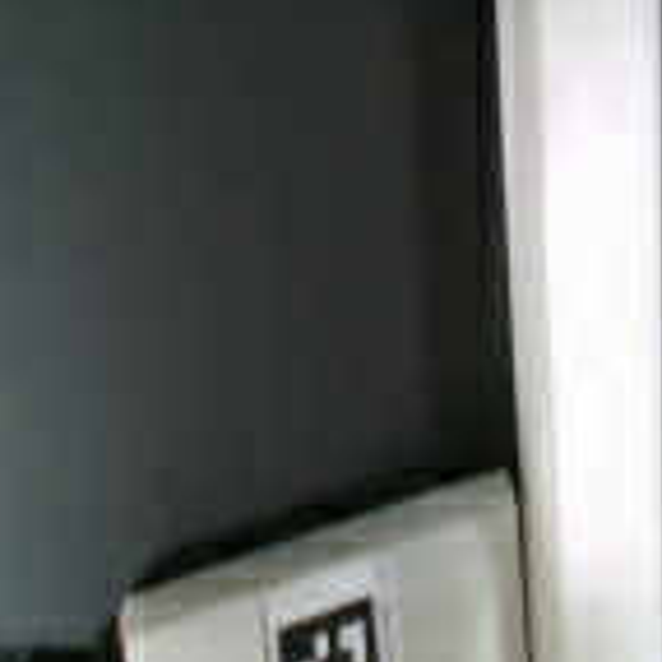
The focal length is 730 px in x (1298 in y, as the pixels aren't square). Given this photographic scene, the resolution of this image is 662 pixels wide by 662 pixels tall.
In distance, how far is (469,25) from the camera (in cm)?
14.4

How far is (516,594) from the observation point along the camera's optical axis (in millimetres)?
155

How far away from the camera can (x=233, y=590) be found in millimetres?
158

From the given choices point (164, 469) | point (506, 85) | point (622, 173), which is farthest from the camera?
point (164, 469)

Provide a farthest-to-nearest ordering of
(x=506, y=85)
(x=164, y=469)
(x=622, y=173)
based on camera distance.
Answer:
(x=164, y=469), (x=506, y=85), (x=622, y=173)

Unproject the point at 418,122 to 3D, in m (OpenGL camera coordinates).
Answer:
(0.018, 0.024, -0.148)

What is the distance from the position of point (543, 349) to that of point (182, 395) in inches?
2.96

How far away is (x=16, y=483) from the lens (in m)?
0.161

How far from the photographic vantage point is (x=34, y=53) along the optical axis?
5.66 inches

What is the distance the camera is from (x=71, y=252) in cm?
15.1

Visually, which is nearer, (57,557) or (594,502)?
(594,502)

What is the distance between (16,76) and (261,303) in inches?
2.02

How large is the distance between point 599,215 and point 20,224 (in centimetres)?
11.0

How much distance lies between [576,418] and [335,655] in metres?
0.057

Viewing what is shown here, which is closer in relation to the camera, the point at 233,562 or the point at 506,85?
the point at 506,85

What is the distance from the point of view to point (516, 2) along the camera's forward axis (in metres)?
0.128

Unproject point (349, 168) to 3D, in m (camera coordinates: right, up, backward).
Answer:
(0.004, 0.019, -0.149)

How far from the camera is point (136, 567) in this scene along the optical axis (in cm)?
16.5

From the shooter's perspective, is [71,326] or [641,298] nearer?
[641,298]

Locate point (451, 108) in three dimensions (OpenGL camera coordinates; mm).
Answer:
(25, 26, -147)

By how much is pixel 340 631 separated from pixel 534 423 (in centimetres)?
4.7

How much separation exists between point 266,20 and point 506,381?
0.067m

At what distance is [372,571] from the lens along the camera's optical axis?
0.154 metres
